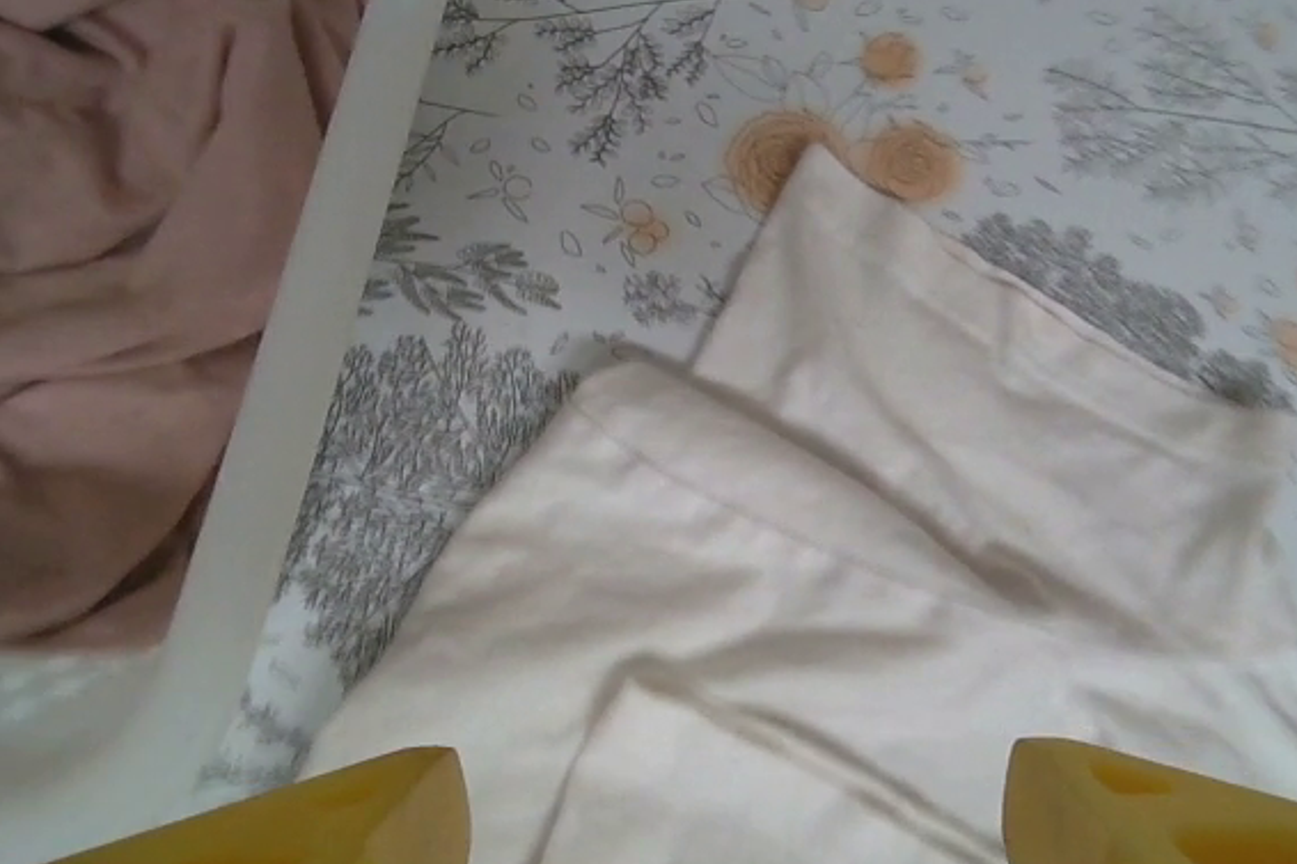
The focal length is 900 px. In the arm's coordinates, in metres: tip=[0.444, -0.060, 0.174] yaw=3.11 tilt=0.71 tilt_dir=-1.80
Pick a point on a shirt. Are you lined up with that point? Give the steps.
Shirt: pixel (942, 500)
Spot straight below the gripper: (642, 715)
Error right in the image ≈ 0.091 m
Error up in the image ≈ 0.061 m
Image right, in the arm's axes = (cos(yaw), sin(yaw)) = (cos(3.11), sin(3.11)) = (-1.000, 0.032)
Image up, in the arm's axes = (-sin(yaw), cos(yaw)) = (-0.032, -1.000)
Move = error right × image right + error up × image up = 0.091 × (-1.000, 0.032) + 0.061 × (-0.032, -1.000) = (-0.093, -0.058) m
New position = tip + move = (0.444, -0.060) + (-0.093, -0.058) = (0.351, -0.118) m
Distance to move = √((-0.093)² + (-0.058)²) = 0.110 m
Lined up (within 0.02 m)? 0.110 ≥ 0.02, so no
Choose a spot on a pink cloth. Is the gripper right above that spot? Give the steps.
Pink cloth: pixel (140, 248)
Spot straight below the gripper: (642, 715)
Error right in the image ≈ -0.126 m
Error up in the image ≈ 0.113 m
Image right, in the arm's axes = (cos(yaw), sin(yaw)) = (cos(3.11), sin(3.11)) = (-1.000, 0.032)
Image up, in the arm's axes = (-sin(yaw), cos(yaw)) = (-0.032, -1.000)
Move = error right × image right + error up × image up = -0.126 × (-1.000, 0.032) + 0.113 × (-0.032, -1.000) = (0.122, -0.117) m
New position = tip + move = (0.444, -0.060) + (0.122, -0.117) = (0.566, -0.177) m
Distance to move = √(0.122² + (-0.117)²) = 0.169 m
Lined up (within 0.02 m)? 0.169 ≥ 0.02, so no
